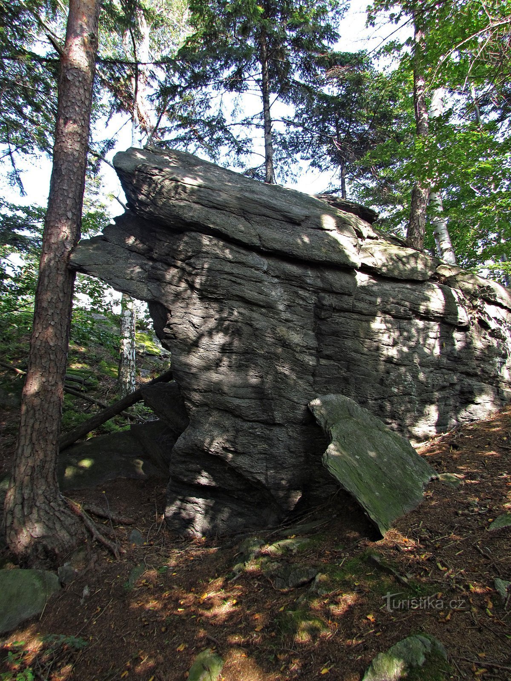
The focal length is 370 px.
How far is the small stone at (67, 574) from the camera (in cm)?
508.2
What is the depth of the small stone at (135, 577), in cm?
518.6
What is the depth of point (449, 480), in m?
5.26
